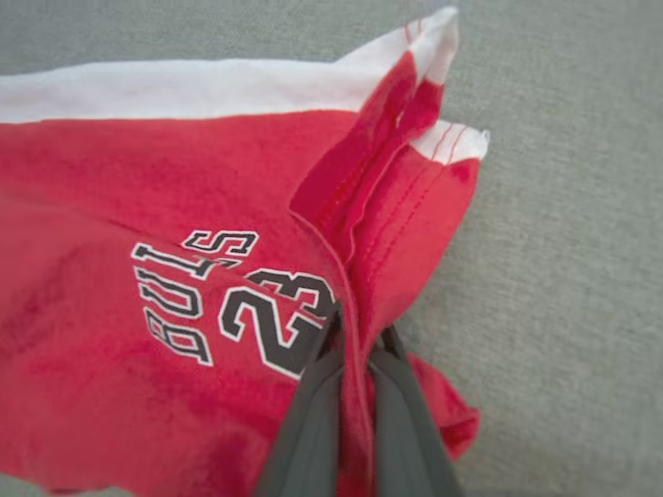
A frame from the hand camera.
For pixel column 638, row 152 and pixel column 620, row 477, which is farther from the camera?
Pixel column 638, row 152, by depth.
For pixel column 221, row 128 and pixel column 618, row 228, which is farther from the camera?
Pixel column 221, row 128, by depth.
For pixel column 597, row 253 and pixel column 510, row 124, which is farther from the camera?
Pixel column 510, row 124, by depth.
